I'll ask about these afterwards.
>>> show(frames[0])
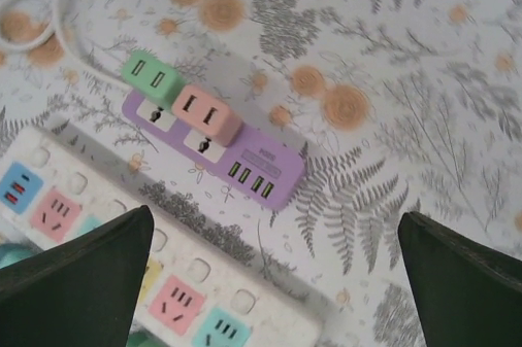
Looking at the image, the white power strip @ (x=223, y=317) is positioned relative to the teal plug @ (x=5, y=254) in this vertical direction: down.
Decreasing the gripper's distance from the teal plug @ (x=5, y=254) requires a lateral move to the left.
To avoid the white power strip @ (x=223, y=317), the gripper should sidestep right.
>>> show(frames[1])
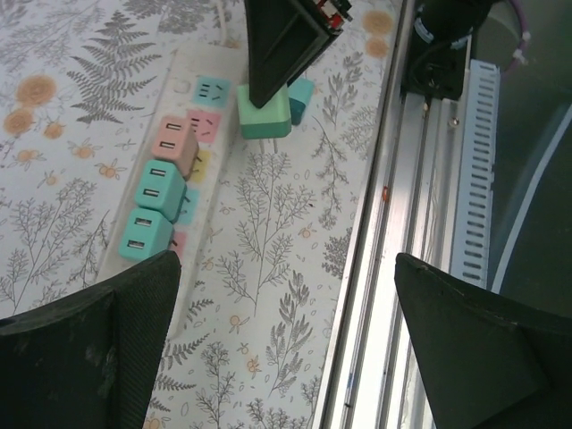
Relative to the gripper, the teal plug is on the left.
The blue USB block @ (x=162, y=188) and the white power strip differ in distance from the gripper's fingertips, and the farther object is the white power strip.
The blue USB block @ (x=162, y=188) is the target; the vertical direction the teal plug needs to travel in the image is down.
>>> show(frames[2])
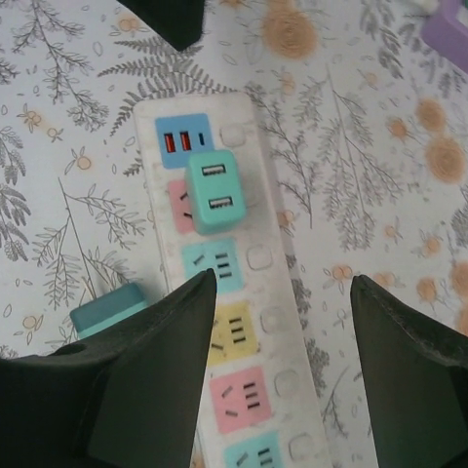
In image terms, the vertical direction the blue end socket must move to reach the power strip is down.
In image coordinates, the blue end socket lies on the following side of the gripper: left.
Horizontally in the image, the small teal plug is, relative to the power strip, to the left.
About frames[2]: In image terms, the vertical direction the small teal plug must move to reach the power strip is down.
